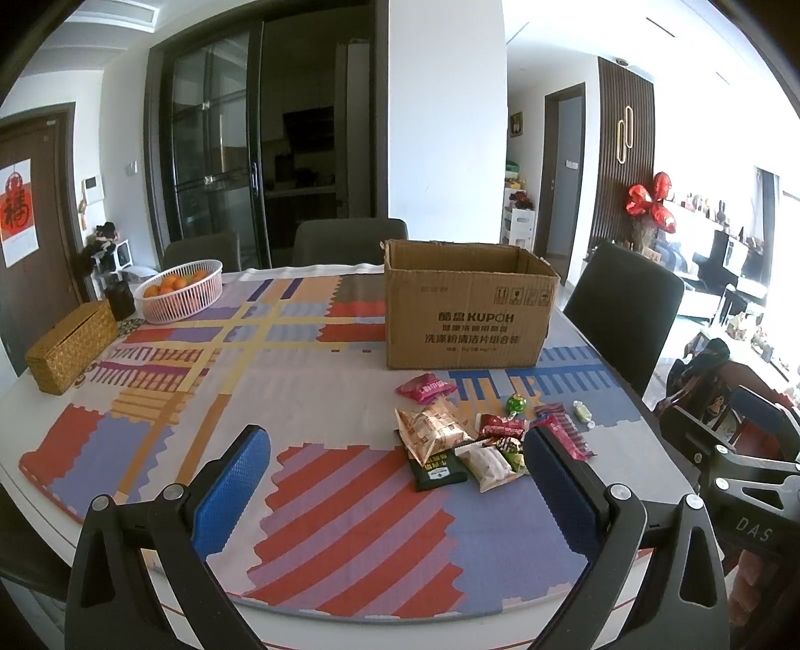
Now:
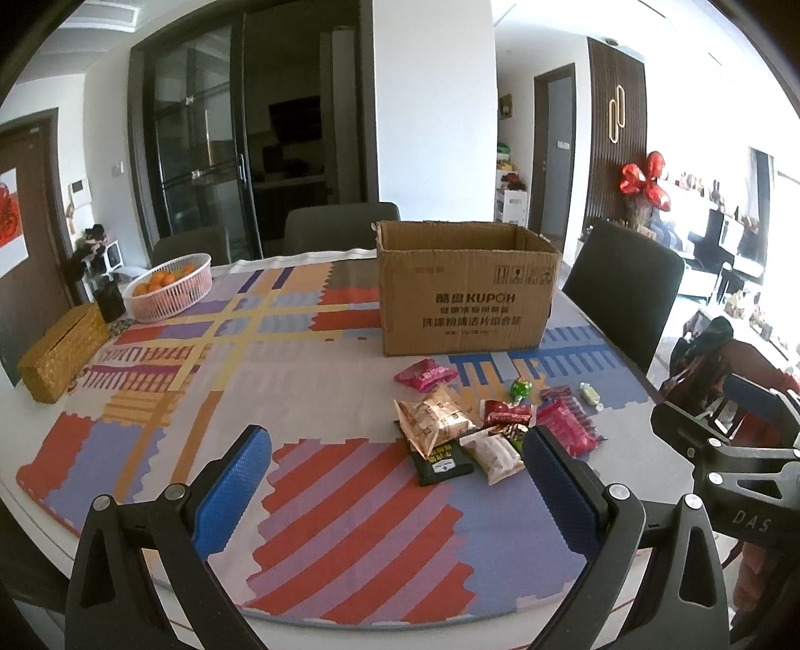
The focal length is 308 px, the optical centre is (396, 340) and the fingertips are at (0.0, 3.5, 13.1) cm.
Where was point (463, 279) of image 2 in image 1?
[465, 298]
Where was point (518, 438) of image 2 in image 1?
[510, 450]
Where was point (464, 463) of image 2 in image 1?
[458, 472]
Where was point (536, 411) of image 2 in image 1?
[529, 426]
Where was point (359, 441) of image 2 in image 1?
[360, 447]
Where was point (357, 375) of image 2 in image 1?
[360, 385]
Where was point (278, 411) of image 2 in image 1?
[283, 415]
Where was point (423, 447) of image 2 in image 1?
[420, 454]
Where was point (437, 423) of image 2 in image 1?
[434, 433]
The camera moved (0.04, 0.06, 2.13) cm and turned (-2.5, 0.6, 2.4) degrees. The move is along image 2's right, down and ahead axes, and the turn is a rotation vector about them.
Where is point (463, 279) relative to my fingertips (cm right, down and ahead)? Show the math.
In image 1: (465, 298)
Lens distortion: small
Corrected for the turn = (465, 298) rotated by (2.5, -0.6, -2.4) degrees = (460, 282)
Shift in x = 460 - 463 = -3 px, too small to triangulate
Estimated depth ≈ 35.2 cm
Right of the camera ≈ 7.9 cm
Down from the camera ≈ -7.2 cm
From the fingertips = (right, down, depth) - fingertips = (7.9, -7.2, 35.2) - (0.0, 3.5, 13.1) = (7.9, -10.7, 22.1) cm
Would the fingertips close on that exact spot? no
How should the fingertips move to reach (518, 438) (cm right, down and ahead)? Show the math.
In image 1: (510, 450)
Lens distortion: small
Corrected for the turn = (510, 450) rotated by (2.5, -0.6, -2.4) degrees = (509, 430)
Shift in x = 509 - 518 = -9 px, too small to triangulate
Estimated depth ≈ 27.7 cm
Right of the camera ≈ 12.1 cm
Down from the camera ≈ 9.8 cm
From the fingertips = (right, down, depth) - fingertips = (12.1, 9.8, 27.7) - (0.0, 3.5, 13.1) = (12.1, 6.3, 14.6) cm
Would the fingertips close on that exact spot? no
